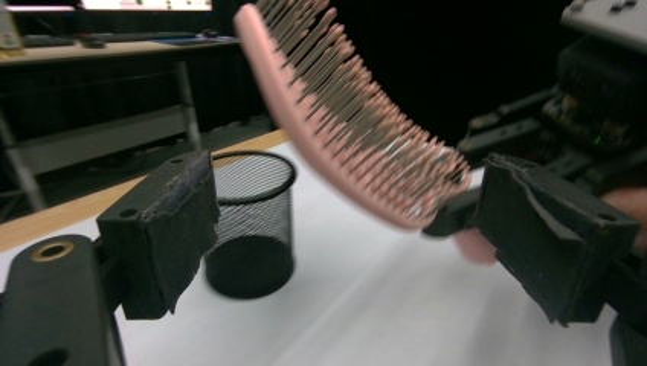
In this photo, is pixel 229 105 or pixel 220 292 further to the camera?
pixel 229 105

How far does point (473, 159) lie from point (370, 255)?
15.5cm

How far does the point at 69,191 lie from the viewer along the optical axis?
1.672 meters

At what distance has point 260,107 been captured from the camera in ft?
8.535

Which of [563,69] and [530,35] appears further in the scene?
[530,35]

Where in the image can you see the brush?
(344, 130)

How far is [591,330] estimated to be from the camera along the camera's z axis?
0.255m

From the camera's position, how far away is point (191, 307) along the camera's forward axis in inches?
10.58

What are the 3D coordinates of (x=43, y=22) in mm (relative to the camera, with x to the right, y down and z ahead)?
(-1059, -610, 1245)

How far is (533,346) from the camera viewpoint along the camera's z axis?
24.2cm

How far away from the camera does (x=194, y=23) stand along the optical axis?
171.9 cm

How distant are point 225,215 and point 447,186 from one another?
152 mm

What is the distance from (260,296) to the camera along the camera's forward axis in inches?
11.00

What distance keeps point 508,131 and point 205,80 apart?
228.6cm

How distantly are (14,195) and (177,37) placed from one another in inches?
45.06

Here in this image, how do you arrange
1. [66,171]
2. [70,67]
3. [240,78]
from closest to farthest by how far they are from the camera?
[70,67] < [66,171] < [240,78]

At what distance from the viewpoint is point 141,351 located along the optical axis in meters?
0.234

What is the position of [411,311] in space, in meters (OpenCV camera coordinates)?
(0.071, 0.104, 0.268)
